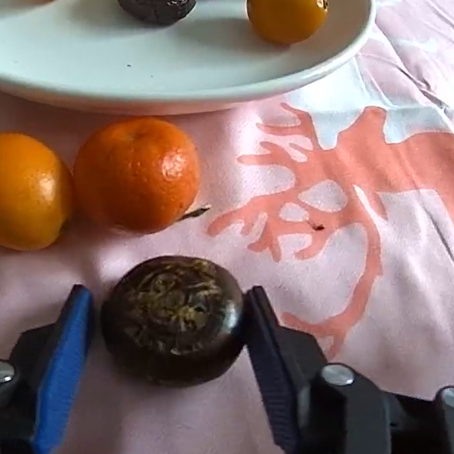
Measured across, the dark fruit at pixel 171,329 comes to 4 cm.
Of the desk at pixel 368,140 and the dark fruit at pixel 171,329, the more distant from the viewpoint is the desk.
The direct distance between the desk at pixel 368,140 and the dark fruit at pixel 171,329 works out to 13 cm.
